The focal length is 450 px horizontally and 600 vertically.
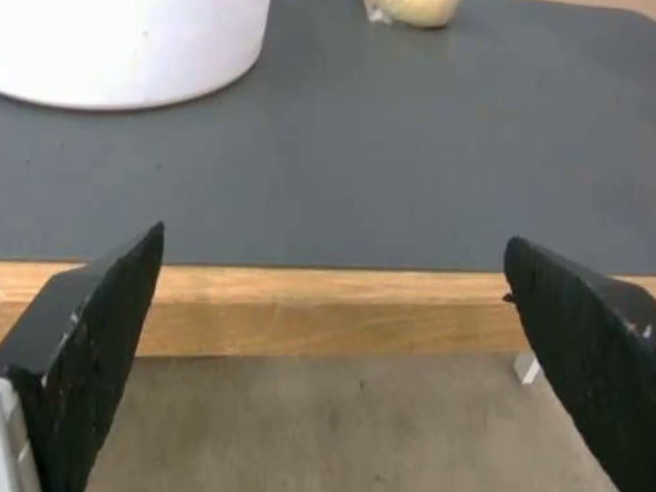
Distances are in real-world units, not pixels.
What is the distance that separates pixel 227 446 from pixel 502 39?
0.810m

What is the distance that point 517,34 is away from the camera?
16.48 inches

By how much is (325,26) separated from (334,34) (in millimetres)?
15

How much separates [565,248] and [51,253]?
20.9 centimetres

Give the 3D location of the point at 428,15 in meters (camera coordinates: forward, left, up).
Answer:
(0.373, -0.082, 0.142)

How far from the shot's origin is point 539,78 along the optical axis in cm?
34.6

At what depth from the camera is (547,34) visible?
0.433 meters

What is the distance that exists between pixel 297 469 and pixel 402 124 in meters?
0.804

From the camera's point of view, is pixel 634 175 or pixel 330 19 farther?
pixel 330 19

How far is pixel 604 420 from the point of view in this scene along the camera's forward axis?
95 millimetres

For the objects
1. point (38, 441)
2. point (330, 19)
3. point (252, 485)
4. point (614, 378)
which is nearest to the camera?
point (38, 441)

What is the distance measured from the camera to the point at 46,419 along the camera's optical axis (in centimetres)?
7.2

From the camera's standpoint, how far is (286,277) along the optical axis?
16.4cm

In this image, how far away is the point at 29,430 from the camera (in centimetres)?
7.1

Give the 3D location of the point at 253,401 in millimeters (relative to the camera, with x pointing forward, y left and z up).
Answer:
(1037, 177, -275)

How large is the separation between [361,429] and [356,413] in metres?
0.033

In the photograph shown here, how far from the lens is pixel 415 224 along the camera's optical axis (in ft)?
0.646

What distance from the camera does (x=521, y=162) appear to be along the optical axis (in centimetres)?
25.1

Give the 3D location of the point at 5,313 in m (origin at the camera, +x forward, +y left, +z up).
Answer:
(0.138, 0.106, -0.017)

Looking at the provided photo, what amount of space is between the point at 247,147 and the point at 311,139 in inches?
1.37

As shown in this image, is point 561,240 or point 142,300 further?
point 561,240

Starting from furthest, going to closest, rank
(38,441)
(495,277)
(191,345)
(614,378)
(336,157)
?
(336,157)
(495,277)
(191,345)
(614,378)
(38,441)

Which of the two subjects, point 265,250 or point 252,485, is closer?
point 265,250
